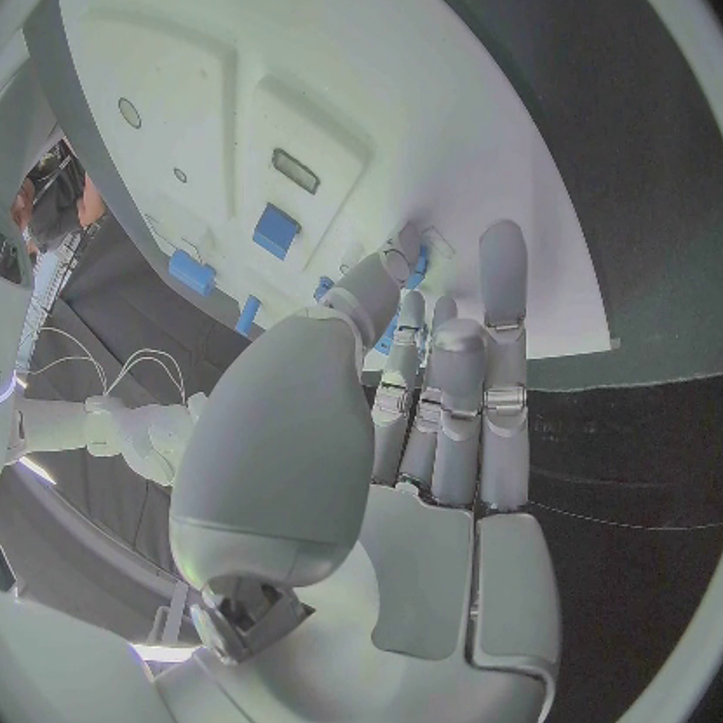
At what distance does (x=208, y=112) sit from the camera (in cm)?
7.2

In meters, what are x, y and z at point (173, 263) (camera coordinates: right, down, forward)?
(-0.243, -0.100, 0.236)

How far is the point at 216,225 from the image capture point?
0.565ft

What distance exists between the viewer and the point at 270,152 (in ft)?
0.289

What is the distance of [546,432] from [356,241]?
0.607 metres

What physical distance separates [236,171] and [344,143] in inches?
3.15

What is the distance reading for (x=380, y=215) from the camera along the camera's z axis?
113 mm

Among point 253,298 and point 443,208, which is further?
point 253,298

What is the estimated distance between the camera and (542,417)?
489 mm

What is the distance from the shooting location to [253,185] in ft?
0.363

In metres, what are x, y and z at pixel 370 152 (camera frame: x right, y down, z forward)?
(0.005, -0.072, 0.086)

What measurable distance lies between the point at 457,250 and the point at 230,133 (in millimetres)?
128

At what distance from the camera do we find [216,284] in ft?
1.037

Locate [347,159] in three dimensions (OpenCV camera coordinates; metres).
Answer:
(-0.005, -0.066, 0.083)

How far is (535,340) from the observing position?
0.146 meters

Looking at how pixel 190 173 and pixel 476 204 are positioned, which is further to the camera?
pixel 190 173

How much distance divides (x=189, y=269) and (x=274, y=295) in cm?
13.6

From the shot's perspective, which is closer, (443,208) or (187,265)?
(443,208)

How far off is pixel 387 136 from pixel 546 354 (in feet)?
0.544

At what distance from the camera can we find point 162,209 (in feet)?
0.509

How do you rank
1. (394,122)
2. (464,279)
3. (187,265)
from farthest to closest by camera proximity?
(187,265)
(464,279)
(394,122)

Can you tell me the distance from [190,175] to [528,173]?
0.190 m

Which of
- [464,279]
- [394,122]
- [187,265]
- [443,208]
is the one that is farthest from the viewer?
[187,265]
